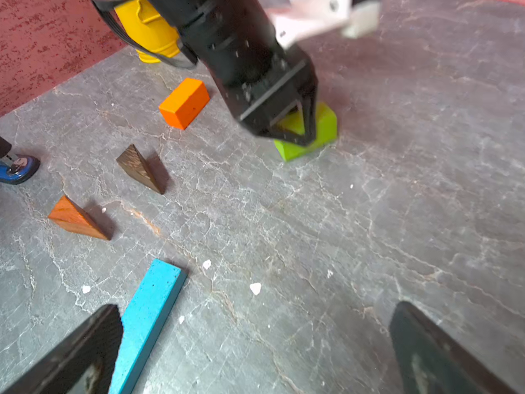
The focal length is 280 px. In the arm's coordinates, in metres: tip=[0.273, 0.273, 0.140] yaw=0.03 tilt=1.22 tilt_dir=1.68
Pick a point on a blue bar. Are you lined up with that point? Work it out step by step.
Blue bar: pixel (151, 317)
Going straight down, the gripper lands at: (295, 381)
Gap right in the picture: about -0.105 m
Gap up in the picture: about 0.037 m
Picture right, in the arm's axes = (cos(yaw), sin(yaw)) = (cos(0.03), sin(0.03)) = (1.000, 0.030)
Picture up, in the arm's axes = (-sin(yaw), cos(yaw)) = (-0.030, 1.000)
Move = gap right * picture right + gap up * picture up = -0.105 * (1.000, 0.030) + 0.037 * (-0.030, 1.000) = (-0.106, 0.034) m
Target = tip + move = (0.273, 0.273) + (-0.106, 0.034) = (0.167, 0.307) m
Distance to move = sqrt((-0.106)^2 + 0.034^2) = 0.111 m
Lined up (within 0.02 m)? 0.111 >= 0.02, so no
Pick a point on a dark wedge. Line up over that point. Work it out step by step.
Dark wedge: pixel (141, 169)
Going straight down, the gripper lands at: (295, 381)
Gap right in the picture: about -0.140 m
Gap up in the picture: about 0.166 m
Picture right, in the arm's axes = (cos(yaw), sin(yaw)) = (cos(0.03), sin(0.03)) = (1.000, 0.030)
Picture up, in the arm's axes = (-sin(yaw), cos(yaw)) = (-0.030, 1.000)
Move = gap right * picture right + gap up * picture up = -0.140 * (1.000, 0.030) + 0.166 * (-0.030, 1.000) = (-0.145, 0.162) m
Target = tip + move = (0.273, 0.273) + (-0.145, 0.162) = (0.128, 0.435) m
Distance to move = sqrt((-0.145)^2 + 0.162^2) = 0.217 m
Already lined up (within 0.02 m)? 0.217 >= 0.02, so no
